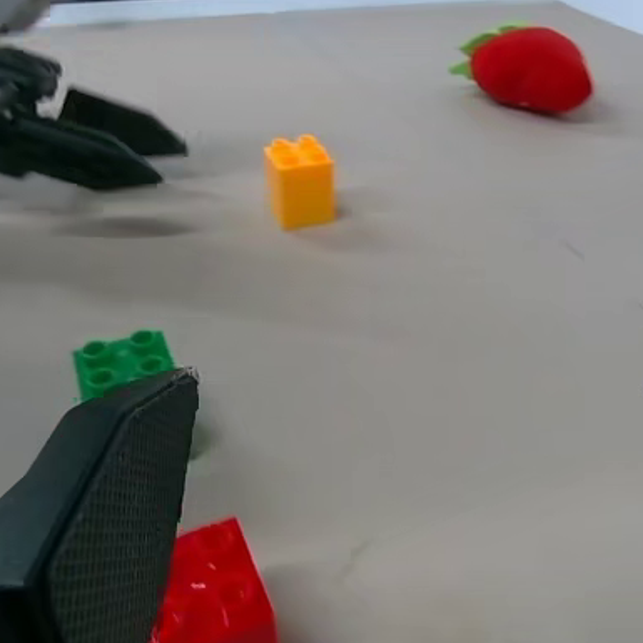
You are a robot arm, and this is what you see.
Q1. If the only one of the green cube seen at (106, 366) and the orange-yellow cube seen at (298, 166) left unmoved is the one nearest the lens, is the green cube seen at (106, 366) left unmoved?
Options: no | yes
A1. yes

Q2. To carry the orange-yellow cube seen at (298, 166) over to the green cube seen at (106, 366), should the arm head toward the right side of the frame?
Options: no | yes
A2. no

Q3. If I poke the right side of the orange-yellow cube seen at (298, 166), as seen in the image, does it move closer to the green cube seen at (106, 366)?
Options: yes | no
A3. yes

